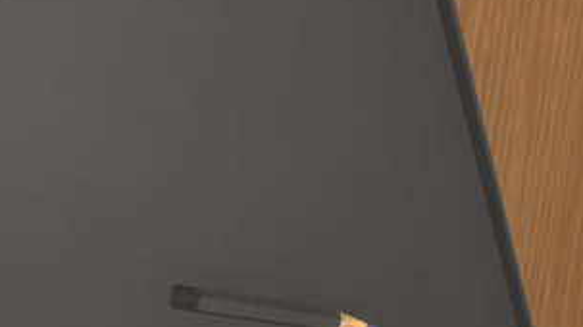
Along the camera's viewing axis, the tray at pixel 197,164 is 23.0 centimeters out.
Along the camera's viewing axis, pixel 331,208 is 25.5 centimeters out.
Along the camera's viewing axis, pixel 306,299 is 25.5 centimeters out.
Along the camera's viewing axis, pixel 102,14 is 21.1 centimeters out.
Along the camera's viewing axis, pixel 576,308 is 32.3 centimeters out.
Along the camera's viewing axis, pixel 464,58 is 26.3 centimeters out.
